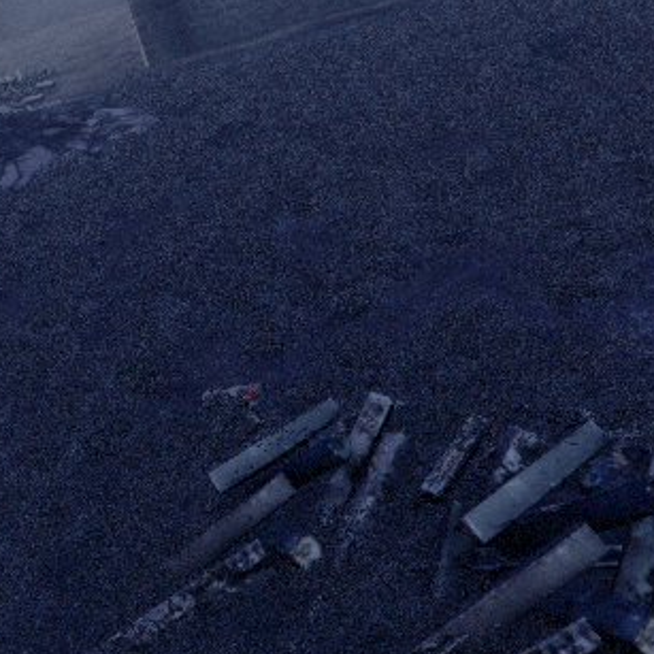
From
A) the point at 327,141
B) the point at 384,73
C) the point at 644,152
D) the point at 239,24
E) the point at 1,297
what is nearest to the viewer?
the point at 644,152

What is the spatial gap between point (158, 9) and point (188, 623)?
1912 cm

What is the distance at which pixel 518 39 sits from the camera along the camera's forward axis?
41.0 ft

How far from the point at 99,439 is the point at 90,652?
6.84ft

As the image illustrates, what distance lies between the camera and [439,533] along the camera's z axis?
4587 millimetres

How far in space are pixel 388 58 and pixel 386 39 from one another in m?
0.94

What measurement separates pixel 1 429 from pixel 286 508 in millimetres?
3354

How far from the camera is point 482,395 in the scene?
5.38 m

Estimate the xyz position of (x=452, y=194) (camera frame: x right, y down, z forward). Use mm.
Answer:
(1474, -1586, 8730)

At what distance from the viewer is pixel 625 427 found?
514cm

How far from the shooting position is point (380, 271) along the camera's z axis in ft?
24.4

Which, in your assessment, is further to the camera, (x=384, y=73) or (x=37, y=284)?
(x=384, y=73)

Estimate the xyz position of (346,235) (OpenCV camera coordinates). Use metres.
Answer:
(0.18, -1.07, 8.35)

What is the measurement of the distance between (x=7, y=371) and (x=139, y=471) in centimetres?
266

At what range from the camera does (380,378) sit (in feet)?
19.4

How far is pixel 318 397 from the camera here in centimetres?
587

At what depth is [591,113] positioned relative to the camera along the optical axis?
9357 millimetres

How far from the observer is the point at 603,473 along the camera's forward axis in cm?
467

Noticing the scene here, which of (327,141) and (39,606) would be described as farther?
(327,141)

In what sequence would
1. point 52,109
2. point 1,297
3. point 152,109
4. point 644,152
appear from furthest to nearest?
point 52,109 → point 152,109 → point 1,297 → point 644,152

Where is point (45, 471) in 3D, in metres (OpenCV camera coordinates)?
(-2.55, 1.31, 5.81)

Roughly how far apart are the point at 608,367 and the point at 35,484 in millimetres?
4807

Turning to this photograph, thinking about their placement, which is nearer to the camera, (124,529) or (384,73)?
(124,529)
